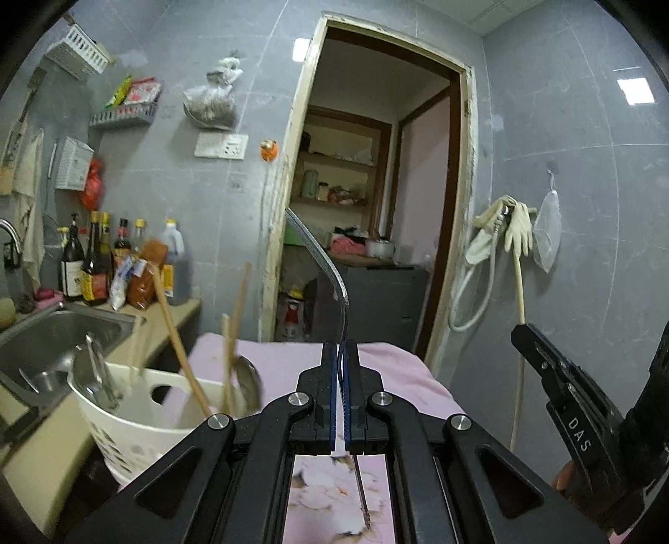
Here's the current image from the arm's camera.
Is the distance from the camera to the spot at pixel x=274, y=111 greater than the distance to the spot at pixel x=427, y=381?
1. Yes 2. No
1.
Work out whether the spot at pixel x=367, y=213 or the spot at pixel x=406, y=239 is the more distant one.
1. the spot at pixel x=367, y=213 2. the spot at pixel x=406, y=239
1.
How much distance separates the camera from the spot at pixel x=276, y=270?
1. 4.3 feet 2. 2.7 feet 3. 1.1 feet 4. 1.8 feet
2.
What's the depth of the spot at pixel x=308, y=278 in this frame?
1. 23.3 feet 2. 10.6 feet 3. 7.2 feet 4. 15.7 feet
3.
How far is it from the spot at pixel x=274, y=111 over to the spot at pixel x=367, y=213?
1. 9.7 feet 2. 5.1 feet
2.
